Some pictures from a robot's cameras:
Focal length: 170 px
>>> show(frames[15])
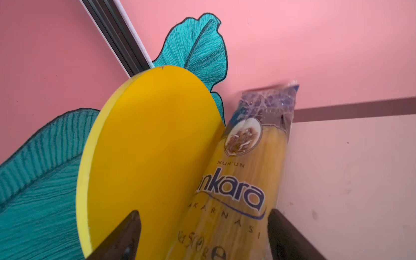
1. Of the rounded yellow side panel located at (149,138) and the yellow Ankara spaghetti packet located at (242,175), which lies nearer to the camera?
the rounded yellow side panel
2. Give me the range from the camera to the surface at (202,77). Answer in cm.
29.8 centimeters
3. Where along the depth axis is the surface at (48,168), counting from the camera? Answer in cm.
20.0 centimeters
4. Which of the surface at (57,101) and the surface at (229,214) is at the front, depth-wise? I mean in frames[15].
the surface at (229,214)
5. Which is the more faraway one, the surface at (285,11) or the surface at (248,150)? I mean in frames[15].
the surface at (285,11)
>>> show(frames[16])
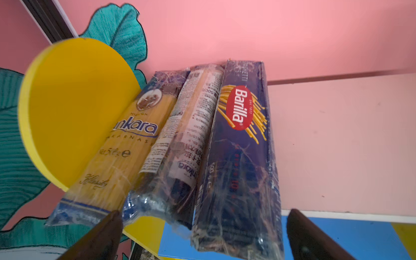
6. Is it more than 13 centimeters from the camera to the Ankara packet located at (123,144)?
yes
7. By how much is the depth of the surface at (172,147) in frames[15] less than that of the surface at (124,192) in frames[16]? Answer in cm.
2.3 centimeters
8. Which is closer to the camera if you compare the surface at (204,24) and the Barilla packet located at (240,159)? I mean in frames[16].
the Barilla packet located at (240,159)
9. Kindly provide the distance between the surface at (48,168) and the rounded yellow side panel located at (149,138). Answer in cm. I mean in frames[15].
17.2 centimeters
